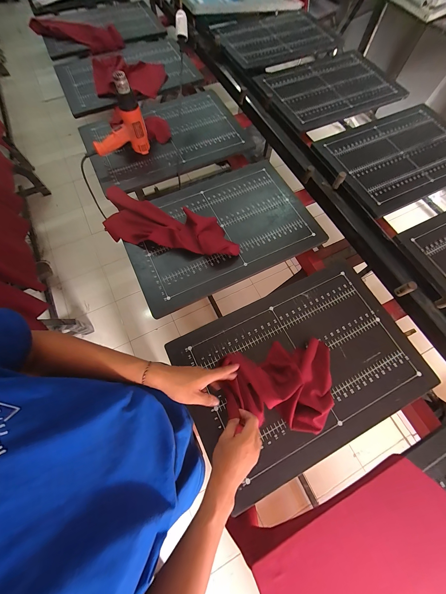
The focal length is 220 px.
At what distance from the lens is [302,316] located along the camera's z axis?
24.29 inches

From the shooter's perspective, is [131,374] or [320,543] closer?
[131,374]

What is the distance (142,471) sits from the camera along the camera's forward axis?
0.31 metres

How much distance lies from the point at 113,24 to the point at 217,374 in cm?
200.2

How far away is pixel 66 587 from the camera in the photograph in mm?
173

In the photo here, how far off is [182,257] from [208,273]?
0.10 metres

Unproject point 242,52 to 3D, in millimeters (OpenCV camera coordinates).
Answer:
(100, -1228, 1104)

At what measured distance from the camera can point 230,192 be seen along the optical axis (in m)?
0.77

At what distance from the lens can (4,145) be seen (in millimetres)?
1755

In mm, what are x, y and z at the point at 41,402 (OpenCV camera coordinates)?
(-198, 115, 239)

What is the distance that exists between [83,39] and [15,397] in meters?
1.91

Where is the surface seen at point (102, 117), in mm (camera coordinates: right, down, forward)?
(-543, -806, 986)

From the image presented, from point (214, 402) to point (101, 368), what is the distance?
0.21 m

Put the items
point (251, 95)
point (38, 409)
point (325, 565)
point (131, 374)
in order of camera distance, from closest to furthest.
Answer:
1. point (38, 409)
2. point (131, 374)
3. point (325, 565)
4. point (251, 95)

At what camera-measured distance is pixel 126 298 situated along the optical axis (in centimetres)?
163.9

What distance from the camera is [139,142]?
2.690 ft

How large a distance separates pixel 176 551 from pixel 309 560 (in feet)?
1.04

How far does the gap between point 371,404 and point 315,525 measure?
287mm

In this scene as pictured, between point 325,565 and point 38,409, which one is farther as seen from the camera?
point 325,565

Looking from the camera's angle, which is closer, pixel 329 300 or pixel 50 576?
pixel 50 576

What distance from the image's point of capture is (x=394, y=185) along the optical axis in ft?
2.64

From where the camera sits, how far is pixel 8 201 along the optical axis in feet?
3.72

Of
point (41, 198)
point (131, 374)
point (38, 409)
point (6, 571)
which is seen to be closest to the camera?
point (6, 571)
